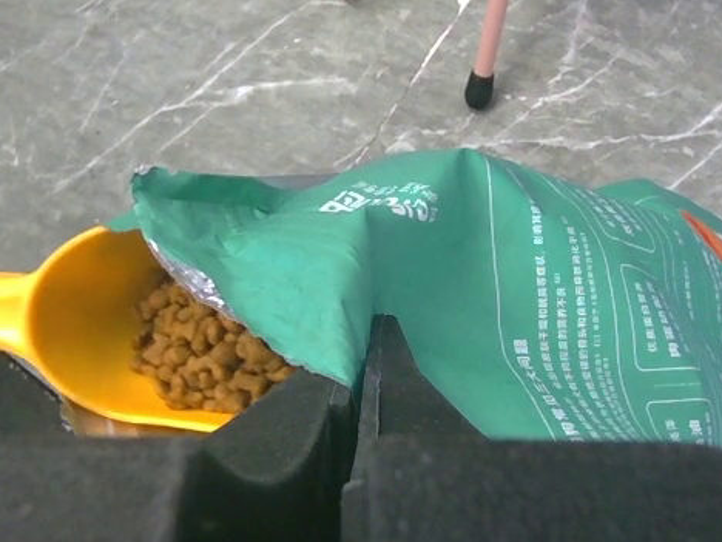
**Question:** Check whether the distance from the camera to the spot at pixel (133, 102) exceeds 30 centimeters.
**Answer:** Yes.

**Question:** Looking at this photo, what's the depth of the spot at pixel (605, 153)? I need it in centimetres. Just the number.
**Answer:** 46.3

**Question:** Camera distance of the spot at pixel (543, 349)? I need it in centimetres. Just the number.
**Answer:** 17.0

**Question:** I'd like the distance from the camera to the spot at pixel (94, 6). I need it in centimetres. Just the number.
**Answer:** 57.3

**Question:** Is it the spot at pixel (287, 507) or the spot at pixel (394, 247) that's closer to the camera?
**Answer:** spot at pixel (287, 507)

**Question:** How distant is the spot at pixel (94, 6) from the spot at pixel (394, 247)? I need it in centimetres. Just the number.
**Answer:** 53.8

